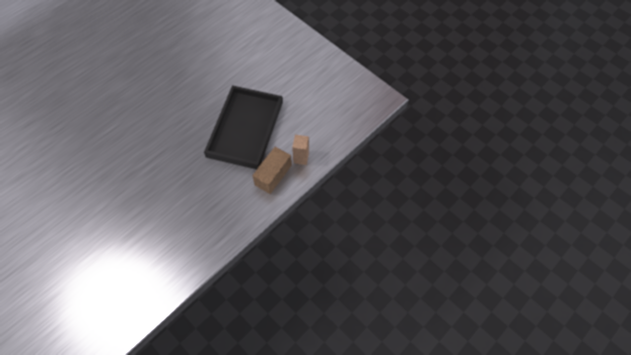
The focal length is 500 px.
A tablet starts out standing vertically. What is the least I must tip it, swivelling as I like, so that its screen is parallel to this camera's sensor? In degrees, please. About 62 deg
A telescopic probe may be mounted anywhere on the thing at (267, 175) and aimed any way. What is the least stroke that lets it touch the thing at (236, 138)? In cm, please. About 1.1 cm
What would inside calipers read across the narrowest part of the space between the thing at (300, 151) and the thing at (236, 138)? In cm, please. About 5.3 cm
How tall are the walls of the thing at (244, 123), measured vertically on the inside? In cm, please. About 1.4 cm
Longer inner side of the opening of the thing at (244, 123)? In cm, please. About 14.4 cm
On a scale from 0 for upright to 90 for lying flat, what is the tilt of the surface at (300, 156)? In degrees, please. About 0 deg
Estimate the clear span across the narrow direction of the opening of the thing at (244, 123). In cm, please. About 9.0 cm
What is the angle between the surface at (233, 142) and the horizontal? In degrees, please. About 0 deg
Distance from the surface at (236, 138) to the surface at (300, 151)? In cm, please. About 13.7 cm
